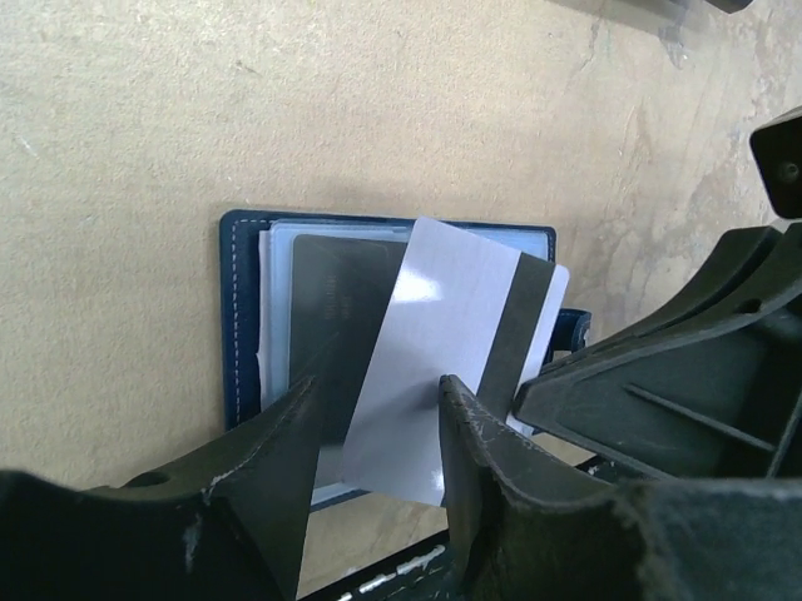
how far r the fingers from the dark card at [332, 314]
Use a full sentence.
Measured at the fingertips, my distance to the dark card at [332, 314] is 3.1 centimeters.
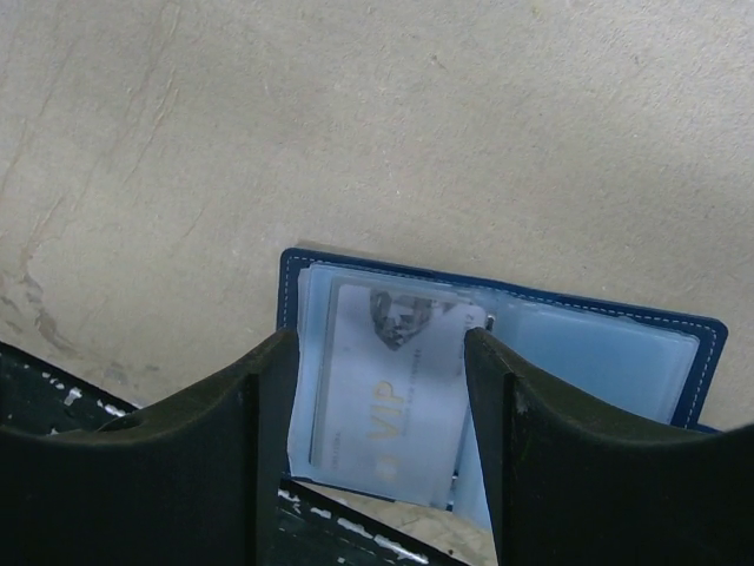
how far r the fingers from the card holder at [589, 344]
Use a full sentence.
Measured at the fingertips, my distance to the card holder at [589, 344] is 7.3 centimeters.
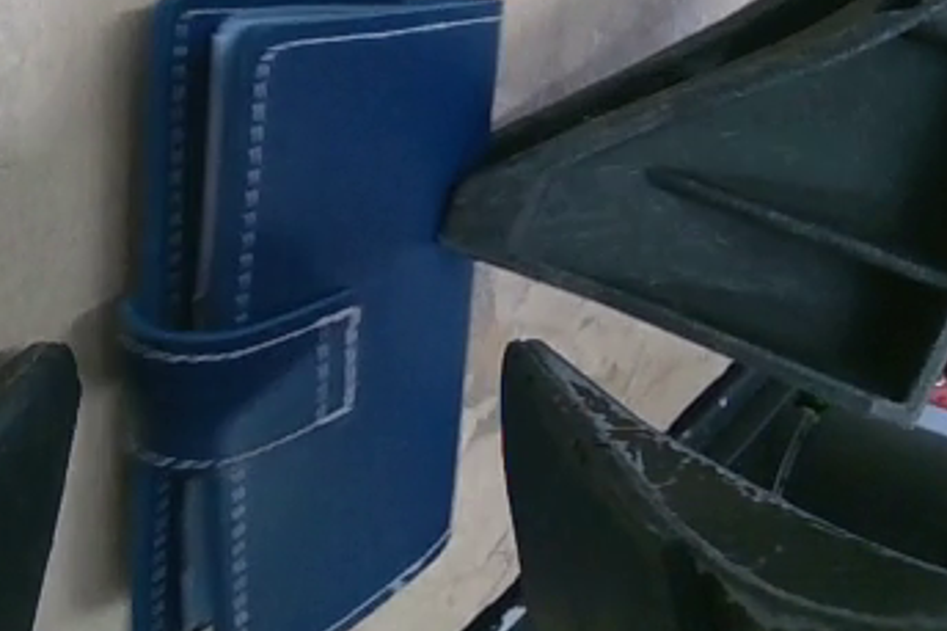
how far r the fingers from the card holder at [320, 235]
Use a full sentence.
Measured at the fingertips, my distance to the card holder at [320, 235] is 2.2 centimeters.
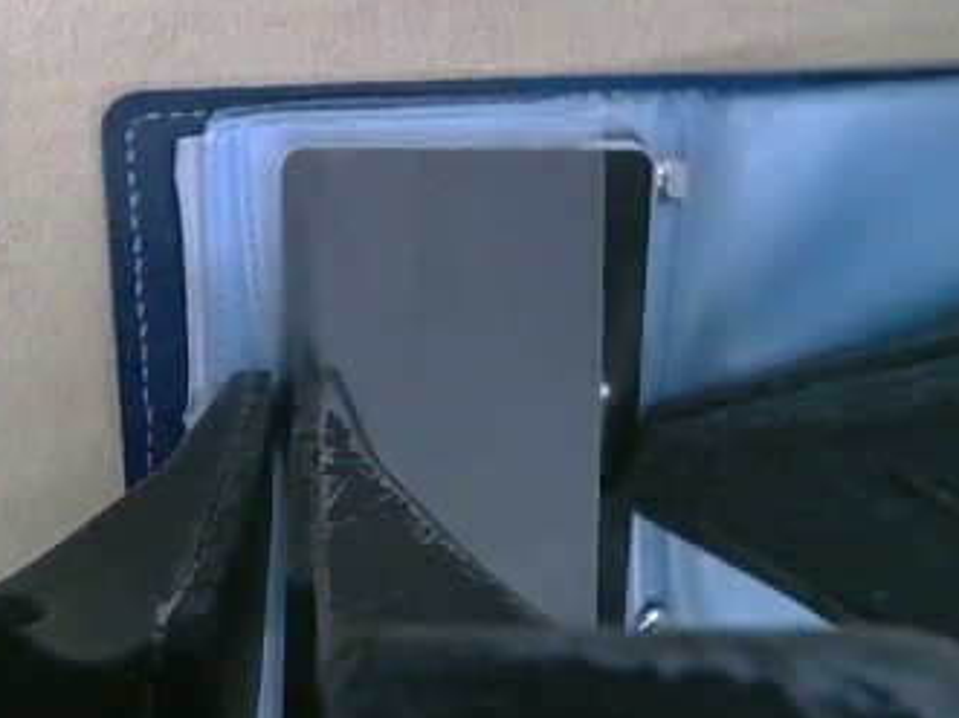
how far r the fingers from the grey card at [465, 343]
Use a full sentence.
Measured at the fingertips, my distance to the grey card at [465, 343] is 2.9 centimeters.
